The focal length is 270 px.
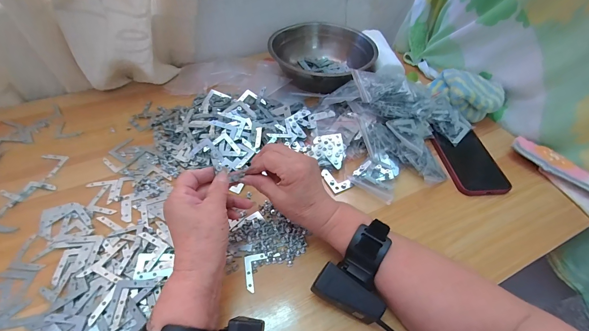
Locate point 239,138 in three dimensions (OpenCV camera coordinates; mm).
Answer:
(-86, -42, 426)

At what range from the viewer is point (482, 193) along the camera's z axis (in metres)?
0.392

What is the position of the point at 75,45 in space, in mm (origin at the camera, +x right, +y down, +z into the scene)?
(-374, -205, 469)

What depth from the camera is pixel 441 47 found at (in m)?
0.566

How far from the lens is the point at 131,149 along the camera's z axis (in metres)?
0.444

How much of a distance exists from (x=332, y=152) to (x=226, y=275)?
230 millimetres

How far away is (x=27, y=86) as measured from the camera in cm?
53.7

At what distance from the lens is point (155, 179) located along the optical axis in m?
0.403

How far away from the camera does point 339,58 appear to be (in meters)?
0.628

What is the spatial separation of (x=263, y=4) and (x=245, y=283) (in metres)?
0.579

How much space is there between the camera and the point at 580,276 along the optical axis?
0.452 meters

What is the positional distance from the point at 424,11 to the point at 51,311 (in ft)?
2.485

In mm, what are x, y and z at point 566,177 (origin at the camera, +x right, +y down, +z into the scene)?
(403, 17, 407)

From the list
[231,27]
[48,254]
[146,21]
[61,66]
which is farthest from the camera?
[231,27]

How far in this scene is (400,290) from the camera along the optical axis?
0.865 feet

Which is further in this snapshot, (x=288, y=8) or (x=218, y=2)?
(x=288, y=8)

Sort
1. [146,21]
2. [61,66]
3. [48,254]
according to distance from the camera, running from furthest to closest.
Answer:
[61,66] > [146,21] > [48,254]

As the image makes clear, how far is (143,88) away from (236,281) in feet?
1.470

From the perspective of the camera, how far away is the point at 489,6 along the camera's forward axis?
1.518ft

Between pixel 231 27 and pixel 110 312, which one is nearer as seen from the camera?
pixel 110 312

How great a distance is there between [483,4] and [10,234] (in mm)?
786

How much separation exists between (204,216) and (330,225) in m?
0.129

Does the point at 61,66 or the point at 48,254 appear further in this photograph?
the point at 61,66
